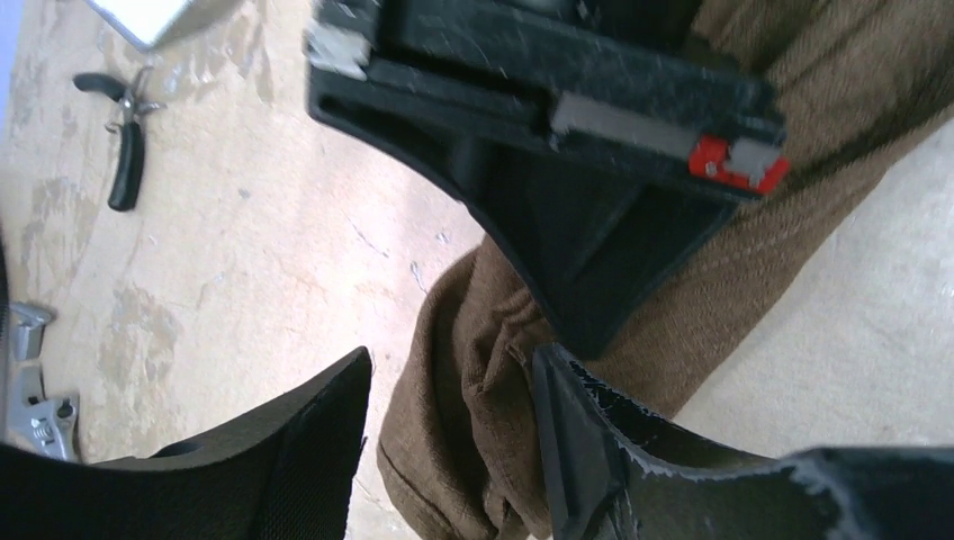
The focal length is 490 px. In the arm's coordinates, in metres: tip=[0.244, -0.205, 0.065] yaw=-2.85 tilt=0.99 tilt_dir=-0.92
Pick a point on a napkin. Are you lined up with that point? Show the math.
Napkin: pixel (450, 394)
Spot straight below the gripper: (498, 349)
Offset right in the image ≈ -0.021 m
Offset up in the image ≈ -0.018 m
Image right, in the arm's axes = (cos(yaw), sin(yaw)) = (cos(-2.85), sin(-2.85)) = (-0.958, -0.287)
Image up, in the arm's axes = (-sin(yaw), cos(yaw)) = (0.287, -0.958)
Move = offset right × image right + offset up × image up = -0.021 × (-0.958, -0.287) + (-0.018) × (0.287, -0.958) = (0.015, 0.023) m
New position = tip + move = (0.244, -0.205) + (0.015, 0.023) = (0.259, -0.182) m
Distance to move = √(0.015² + 0.023²) = 0.027 m
Lined up (within 0.02 m)? 0.027 ≥ 0.02, so no
